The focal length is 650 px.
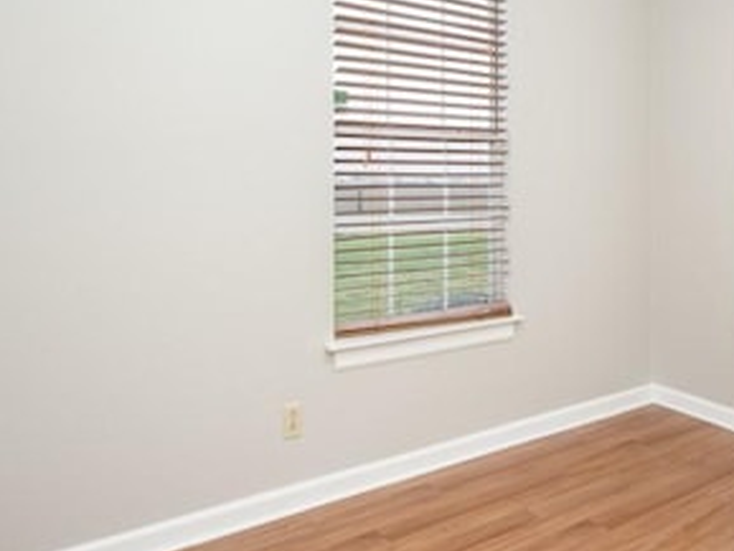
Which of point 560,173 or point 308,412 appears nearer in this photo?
point 308,412

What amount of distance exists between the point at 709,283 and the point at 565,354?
0.83 m

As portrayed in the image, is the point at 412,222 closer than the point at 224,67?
No

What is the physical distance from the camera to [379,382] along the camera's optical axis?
2.66 metres

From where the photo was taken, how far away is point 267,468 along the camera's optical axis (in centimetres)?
249

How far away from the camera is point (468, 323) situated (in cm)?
280

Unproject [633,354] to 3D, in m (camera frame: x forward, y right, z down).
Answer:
(3.37, 1.44, 0.41)

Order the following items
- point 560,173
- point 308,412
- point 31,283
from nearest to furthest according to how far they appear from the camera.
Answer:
1. point 31,283
2. point 308,412
3. point 560,173

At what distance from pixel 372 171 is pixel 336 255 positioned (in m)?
0.35

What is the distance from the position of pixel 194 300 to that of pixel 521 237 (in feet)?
4.73

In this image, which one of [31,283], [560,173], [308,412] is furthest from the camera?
[560,173]

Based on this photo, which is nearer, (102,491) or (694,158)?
(102,491)

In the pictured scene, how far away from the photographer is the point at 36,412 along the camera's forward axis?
7.00ft

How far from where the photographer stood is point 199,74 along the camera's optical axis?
2.20 meters

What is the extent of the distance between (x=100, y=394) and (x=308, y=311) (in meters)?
0.69

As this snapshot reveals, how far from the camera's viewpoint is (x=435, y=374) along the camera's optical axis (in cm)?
278

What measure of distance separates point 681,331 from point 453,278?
138 centimetres

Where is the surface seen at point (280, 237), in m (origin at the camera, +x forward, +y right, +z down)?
(2.40, -0.28, -0.15)

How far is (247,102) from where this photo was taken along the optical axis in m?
2.28

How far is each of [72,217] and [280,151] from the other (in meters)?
0.67

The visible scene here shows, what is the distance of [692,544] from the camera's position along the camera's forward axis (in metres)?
2.16

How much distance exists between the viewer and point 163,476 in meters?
2.33

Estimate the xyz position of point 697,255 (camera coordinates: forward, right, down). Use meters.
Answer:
(3.12, 1.70, -0.11)
